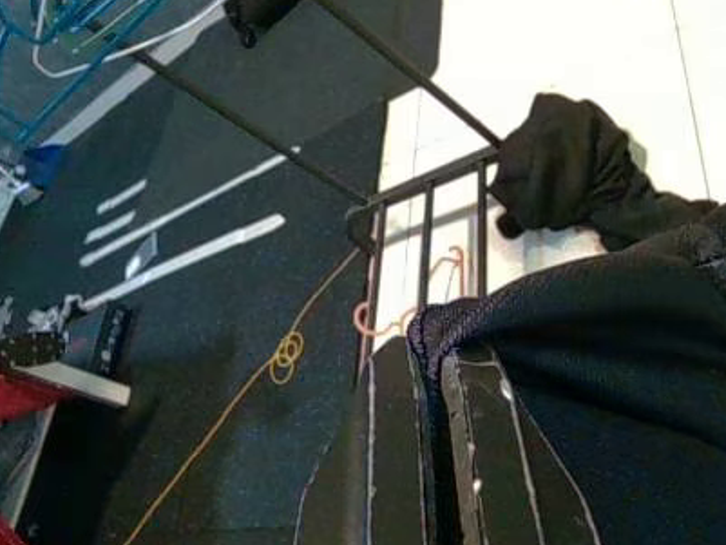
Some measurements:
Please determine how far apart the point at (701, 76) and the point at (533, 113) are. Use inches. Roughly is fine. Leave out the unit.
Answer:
10
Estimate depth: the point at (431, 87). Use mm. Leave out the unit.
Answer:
1009
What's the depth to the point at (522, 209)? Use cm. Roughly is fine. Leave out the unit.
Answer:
107
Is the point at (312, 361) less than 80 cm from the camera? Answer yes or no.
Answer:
No.
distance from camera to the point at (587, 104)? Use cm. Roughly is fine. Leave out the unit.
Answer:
105
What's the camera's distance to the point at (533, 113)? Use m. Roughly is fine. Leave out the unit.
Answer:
1.07
